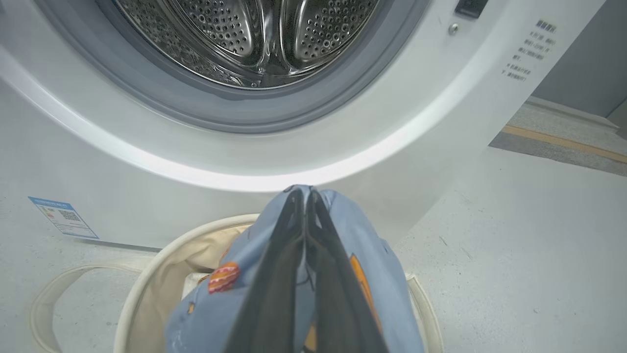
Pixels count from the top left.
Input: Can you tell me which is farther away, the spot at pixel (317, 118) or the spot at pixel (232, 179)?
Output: Looks like the spot at pixel (232, 179).
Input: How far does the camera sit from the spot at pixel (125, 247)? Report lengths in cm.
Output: The camera is 46.0 cm from the spot at pixel (125, 247).
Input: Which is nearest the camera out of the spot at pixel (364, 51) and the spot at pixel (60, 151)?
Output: It looks like the spot at pixel (364, 51) is nearer.
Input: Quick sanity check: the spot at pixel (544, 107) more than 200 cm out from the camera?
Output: No.
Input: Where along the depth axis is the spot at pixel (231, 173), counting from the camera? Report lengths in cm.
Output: The depth is 32.0 cm.
